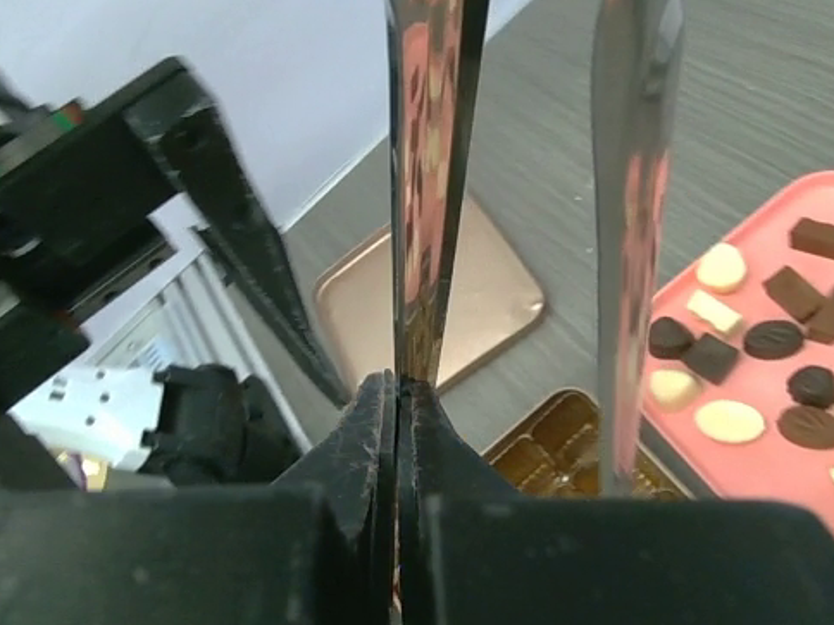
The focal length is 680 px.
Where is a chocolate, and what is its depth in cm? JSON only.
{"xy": [784, 284], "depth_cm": 44.4}
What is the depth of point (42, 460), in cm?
22.8
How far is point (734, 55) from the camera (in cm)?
56.6
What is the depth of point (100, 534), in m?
0.033
